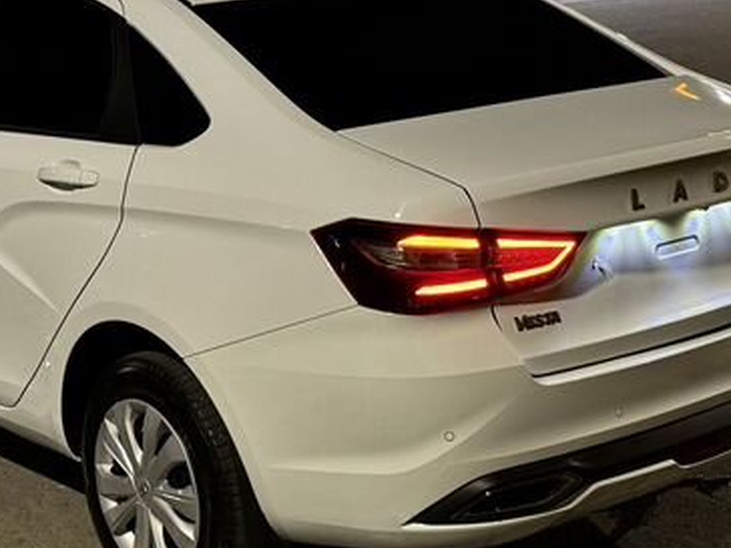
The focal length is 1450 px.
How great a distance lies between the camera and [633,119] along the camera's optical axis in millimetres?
3623

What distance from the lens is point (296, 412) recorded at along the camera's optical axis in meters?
3.21

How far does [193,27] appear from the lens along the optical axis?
3710mm

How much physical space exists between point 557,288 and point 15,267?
5.10ft

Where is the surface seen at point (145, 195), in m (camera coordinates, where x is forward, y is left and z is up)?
(3.52, 0.54, 0.19)

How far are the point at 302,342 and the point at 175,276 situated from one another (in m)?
0.42

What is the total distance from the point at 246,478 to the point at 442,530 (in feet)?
1.64

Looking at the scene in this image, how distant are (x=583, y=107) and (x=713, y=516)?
1356 millimetres

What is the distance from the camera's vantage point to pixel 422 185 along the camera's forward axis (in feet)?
10.3

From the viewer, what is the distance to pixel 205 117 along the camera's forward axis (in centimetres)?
353

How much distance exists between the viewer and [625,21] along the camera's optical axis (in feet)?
56.7

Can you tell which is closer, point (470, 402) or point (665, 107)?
point (470, 402)

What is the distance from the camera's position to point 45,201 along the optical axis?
3.79 meters

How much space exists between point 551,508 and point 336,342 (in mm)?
605

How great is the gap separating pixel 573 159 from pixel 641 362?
1.59 feet

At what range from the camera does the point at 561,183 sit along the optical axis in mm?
3225

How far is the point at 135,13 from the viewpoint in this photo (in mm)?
3817

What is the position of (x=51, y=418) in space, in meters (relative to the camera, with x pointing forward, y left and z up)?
(3.91, 0.85, -0.39)

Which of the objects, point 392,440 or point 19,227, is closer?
point 392,440

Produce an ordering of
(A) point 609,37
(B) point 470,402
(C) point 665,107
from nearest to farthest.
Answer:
(B) point 470,402
(C) point 665,107
(A) point 609,37

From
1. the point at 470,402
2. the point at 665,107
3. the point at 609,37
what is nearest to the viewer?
the point at 470,402

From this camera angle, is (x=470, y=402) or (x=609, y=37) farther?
(x=609, y=37)

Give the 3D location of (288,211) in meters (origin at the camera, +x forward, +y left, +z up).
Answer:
(3.21, 0.17, 0.14)
